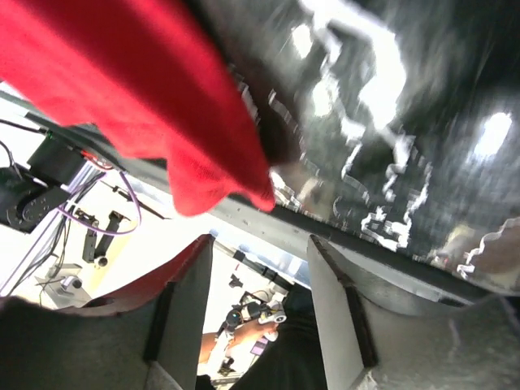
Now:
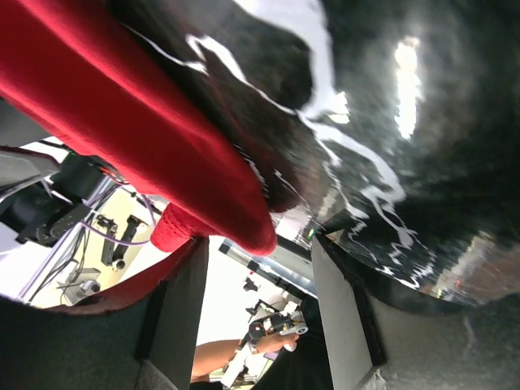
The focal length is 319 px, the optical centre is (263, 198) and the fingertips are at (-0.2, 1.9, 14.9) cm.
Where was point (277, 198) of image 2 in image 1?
[273, 143]
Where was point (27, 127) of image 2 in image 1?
out of view
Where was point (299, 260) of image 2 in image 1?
[288, 230]
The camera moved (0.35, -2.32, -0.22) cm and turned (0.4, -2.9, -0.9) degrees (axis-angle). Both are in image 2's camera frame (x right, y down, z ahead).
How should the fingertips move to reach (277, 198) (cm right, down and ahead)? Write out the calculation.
Same point in image 1: (273, 143)
Lens distortion: small
With the camera's turn undone = (273, 143) rotated by (-0.4, 2.9, 0.9) degrees = (290, 145)
Parallax in y = 145 - 198 = -53 px
Pixels from centre = 145 - 198 = -53 px
Depth = (focal length * move down - pixels from centre * move ahead) / parallax = (319 * (-2.32) - (-53) * (-0.22)) / (-53) = (-740.08 - 11.66) / (-53) = -751.74 / (-53) = 14.2 cm
Right of the camera = (x - centre x) * depth / focal length = (277 - 263) * 14.2 / 319 = 0.6 cm
Down from the camera = (y - centre y) * depth / focal length = (198 - 198) * 14.2 / 319 = 0.0 cm
Offset = (right, down, depth) - fingertips = (0.6, 0.0, 14.2) - (-0.2, 1.9, 14.9) = (0.8, -1.9, -0.7) cm
Between the fingers? maybe
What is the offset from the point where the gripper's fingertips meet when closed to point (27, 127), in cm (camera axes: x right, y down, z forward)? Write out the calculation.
Same point in image 1: out of view, so can't triangulate
Depth ~ 27.4 cm
Right of the camera ~ -20.6 cm
Down from the camera ~ -6.1 cm
Offset = (right, down, depth) - fingertips = (-20.6, -6.1, 27.4) - (-0.2, 1.9, 14.9) = (-20.4, -8.0, 12.5) cm
Between the fingers? no
